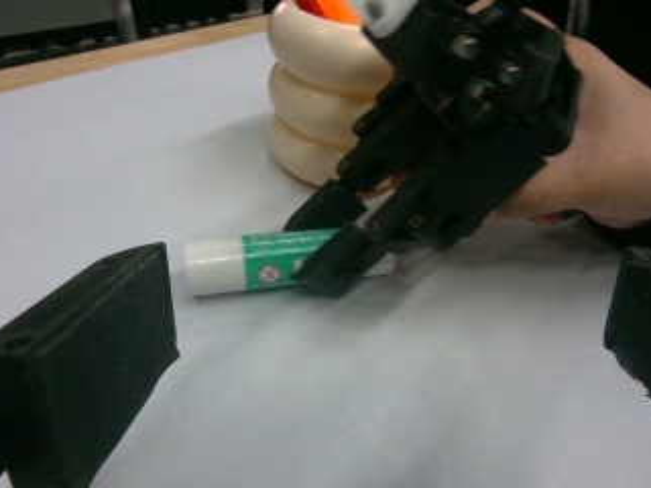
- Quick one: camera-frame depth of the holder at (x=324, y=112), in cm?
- I'd say 24.3 centimeters.
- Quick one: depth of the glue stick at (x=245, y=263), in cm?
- I'd say 20.2 centimeters.
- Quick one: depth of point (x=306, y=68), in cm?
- I'd say 23.2 centimeters.
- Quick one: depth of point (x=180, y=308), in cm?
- I'd say 20.5 centimeters.
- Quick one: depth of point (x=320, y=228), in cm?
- I'd say 22.0 centimeters.
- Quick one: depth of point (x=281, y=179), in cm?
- I'd say 28.9 centimeters.
